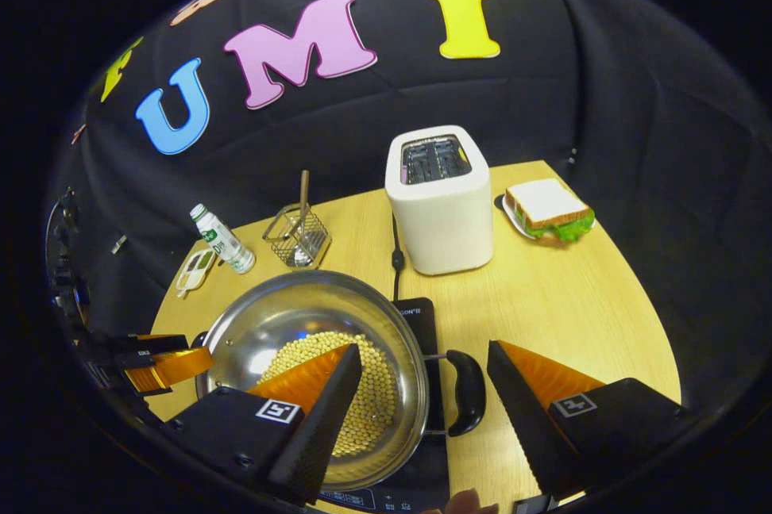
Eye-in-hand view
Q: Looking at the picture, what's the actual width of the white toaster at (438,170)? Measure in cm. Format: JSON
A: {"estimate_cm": 10.8}
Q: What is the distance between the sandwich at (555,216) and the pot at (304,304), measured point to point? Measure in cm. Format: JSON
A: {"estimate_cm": 34.7}
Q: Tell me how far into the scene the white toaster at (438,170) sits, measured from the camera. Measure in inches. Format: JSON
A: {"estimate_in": 11.7}
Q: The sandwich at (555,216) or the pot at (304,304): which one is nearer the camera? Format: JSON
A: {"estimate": "pot"}
